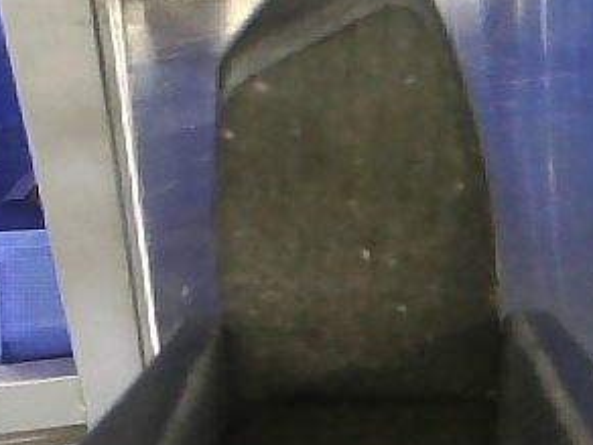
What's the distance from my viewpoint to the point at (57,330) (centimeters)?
94.0
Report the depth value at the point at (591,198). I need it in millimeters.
422
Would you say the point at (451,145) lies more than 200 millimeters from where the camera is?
no
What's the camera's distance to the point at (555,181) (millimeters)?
428
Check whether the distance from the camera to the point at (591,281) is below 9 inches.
no
